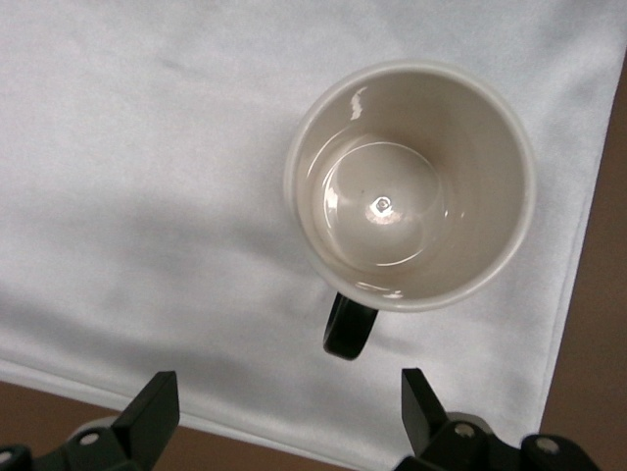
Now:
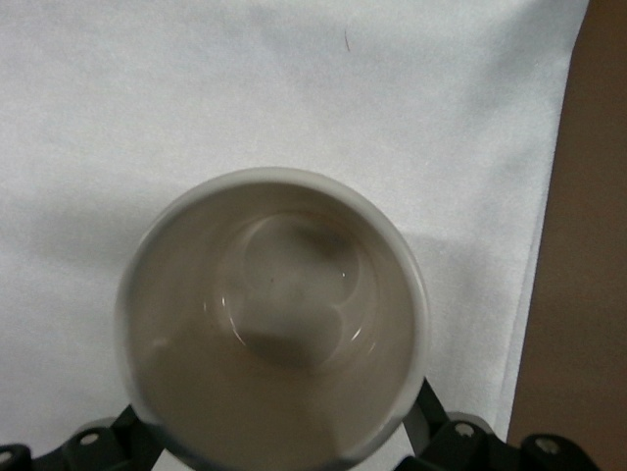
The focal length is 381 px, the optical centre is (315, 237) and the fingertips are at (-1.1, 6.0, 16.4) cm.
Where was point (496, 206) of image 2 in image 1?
[563, 126]
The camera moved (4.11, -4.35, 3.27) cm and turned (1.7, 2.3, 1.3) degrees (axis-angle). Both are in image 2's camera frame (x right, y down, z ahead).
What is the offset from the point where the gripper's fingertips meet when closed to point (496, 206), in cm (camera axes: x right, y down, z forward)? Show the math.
Match in image 1: (563, 126)
Lens distortion: small
Without the rotation = (563, 126) rotated by (-1.7, -2.3, -1.3) degrees = (538, 135)
Shift in y = 135 − 206 = -71 px
Pixels from centre = 135 − 237 = -102 px
Depth = (focal length × move down − pixels from centre × move ahead) ÷ shift = (381 × (-4.35) − (-102) × 3.27) ÷ (-71) = (-1657.35 − (-333.54)) ÷ (-71) = -1323.81 ÷ (-71) = 18.6 cm
Right of the camera = (x − centre x) × depth ÷ focal length = (496 − 315) × 18.6 ÷ 381 = 8.8 cm
Down from the camera = (y − centre y) × depth ÷ focal length = (206 − 237) × 18.6 ÷ 381 = -1.5 cm
Offset = (right, down, depth) − fingertips = (8.8, -1.5, 18.6) − (-1.1, 6.0, 16.4) = (9.9, -7.5, 2.2) cm
Between the fingers? no
